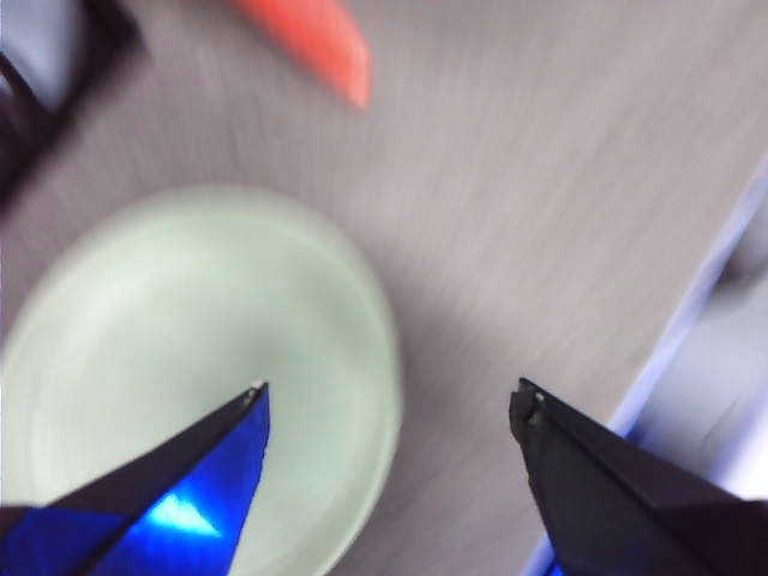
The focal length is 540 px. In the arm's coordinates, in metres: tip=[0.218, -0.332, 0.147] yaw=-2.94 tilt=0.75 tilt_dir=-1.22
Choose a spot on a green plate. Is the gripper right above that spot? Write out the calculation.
Green plate: pixel (214, 288)
Where the gripper would land: (434, 453)
Gap right in the picture: about -0.116 m
Gap up in the picture: about 0.087 m
Picture right, in the arm's axes = (cos(yaw), sin(yaw)) = (cos(-2.94), sin(-2.94)) = (-0.980, -0.200)
Picture up, in the arm's axes = (-sin(yaw), cos(yaw)) = (0.200, -0.980)
Move = gap right * picture right + gap up * picture up = -0.116 * (-0.980, -0.200) + 0.087 * (0.200, -0.980) = (0.131, -0.062) m
Goal = tip + move = (0.218, -0.332) + (0.131, -0.062) = (0.349, -0.394) m
Distance to move = sqrt(0.131^2 + (-0.062)^2) = 0.145 m
Lined up (within 0.02 m)? 0.145 >= 0.02, so no
